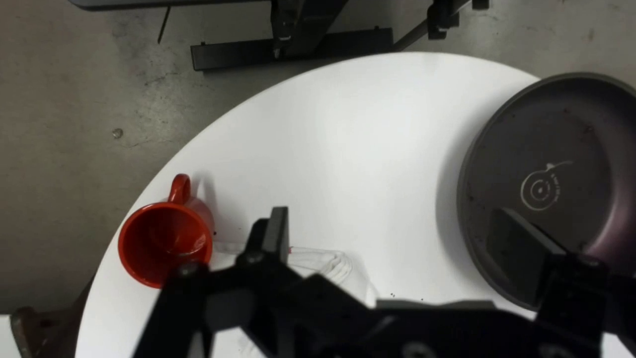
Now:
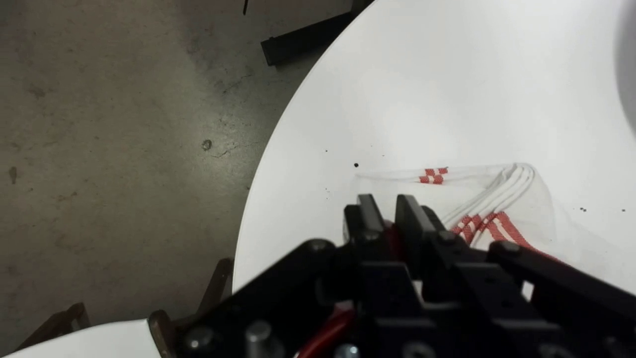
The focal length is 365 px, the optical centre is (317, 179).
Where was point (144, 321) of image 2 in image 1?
[6, 317]
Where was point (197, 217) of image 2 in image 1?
[94, 203]
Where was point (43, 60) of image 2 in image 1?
out of view
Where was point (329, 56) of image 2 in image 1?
[205, 136]
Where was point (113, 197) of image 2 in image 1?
[1, 168]
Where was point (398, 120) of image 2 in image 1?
[258, 201]
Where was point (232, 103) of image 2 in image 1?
[152, 97]
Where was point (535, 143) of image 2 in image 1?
[366, 239]
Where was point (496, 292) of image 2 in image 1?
on the gripper
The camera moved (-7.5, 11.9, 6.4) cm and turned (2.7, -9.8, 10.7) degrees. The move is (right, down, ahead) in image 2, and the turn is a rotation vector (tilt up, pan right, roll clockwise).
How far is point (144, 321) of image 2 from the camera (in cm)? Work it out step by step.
In image 1: (6, 317)
Lens distortion: small
Without the rotation = (6, 317) rotated by (-2.7, 9.8, -10.7) degrees = (124, 365)
Disparity in y = 365 − 321 = 44 px
Pixels from centre = 365 − 179 = 186 px
Depth = (focal length × move down − pixels from centre × move ahead) / disparity = (365 × 11.9 − 186 × 6.4) / 44 = (4343.5 − 1190.4) / 44 = 3153.1 / 44 = 71.7 cm
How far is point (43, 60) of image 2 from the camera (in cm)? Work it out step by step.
In image 1: out of view, so can't triangulate
Estimated depth ≈ 110.3 cm
